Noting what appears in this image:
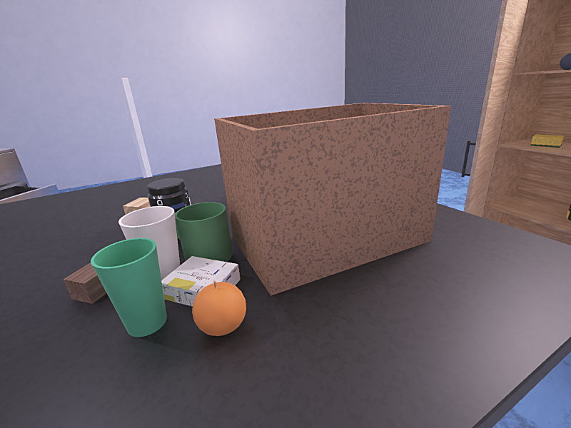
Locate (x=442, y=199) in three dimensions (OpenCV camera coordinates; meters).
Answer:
(1.223, -0.114, 2.323)

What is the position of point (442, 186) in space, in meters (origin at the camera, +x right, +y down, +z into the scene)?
(1.357, -0.238, 2.589)

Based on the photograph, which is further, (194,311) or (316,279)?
(316,279)

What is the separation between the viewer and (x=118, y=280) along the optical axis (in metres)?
0.313

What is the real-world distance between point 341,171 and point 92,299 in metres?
0.385

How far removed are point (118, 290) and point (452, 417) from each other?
0.337 m

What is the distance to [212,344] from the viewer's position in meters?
0.337

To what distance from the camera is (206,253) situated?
469 millimetres

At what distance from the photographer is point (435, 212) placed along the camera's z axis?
49.4 cm

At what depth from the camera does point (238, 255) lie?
1.680ft

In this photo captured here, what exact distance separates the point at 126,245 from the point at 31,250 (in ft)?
1.224

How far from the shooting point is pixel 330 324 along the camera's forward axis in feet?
1.159

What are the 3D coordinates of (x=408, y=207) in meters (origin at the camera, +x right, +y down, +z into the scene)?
(0.191, -0.011, 0.463)

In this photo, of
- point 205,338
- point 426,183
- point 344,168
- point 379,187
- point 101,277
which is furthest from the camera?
point 426,183

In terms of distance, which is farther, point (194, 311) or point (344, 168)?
point (344, 168)

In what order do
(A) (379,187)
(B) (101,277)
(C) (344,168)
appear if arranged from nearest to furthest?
(B) (101,277)
(C) (344,168)
(A) (379,187)

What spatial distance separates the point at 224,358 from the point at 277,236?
0.150m

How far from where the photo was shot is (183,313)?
38.7cm

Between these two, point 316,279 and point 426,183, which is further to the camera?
point 426,183

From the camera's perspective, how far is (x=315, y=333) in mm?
342

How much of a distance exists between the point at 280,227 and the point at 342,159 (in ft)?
0.388

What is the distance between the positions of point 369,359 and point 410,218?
0.814 feet

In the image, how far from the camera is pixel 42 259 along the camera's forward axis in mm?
546
